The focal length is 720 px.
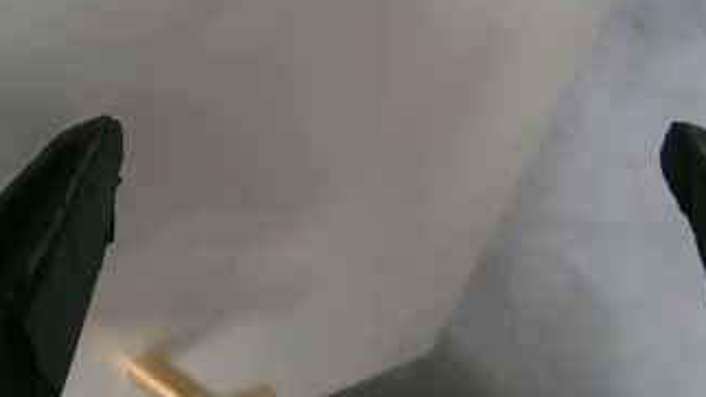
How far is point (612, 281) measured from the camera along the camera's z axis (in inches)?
28.89

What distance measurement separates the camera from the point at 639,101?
29.44 inches

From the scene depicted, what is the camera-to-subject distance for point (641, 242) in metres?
0.73

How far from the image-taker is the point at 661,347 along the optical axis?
2.355 feet

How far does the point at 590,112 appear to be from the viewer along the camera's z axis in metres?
0.76

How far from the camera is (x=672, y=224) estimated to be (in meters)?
0.73

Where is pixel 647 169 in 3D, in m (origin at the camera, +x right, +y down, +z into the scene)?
(0.304, -0.031, 0.740)

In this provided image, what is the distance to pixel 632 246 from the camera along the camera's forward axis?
73.3 cm

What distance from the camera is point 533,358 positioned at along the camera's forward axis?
29.38 inches

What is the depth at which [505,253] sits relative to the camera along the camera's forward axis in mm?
767
